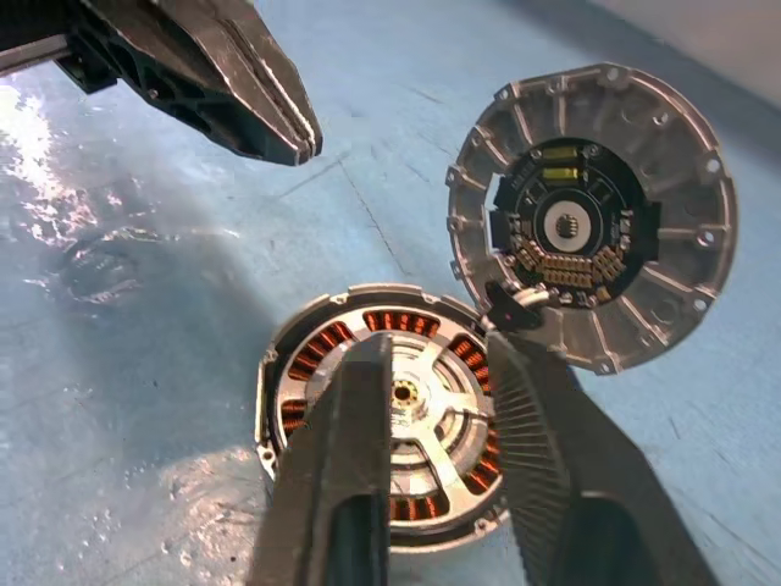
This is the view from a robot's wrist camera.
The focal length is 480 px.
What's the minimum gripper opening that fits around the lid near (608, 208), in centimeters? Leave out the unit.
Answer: 8.5
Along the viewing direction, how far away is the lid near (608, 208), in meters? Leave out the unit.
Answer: 0.135
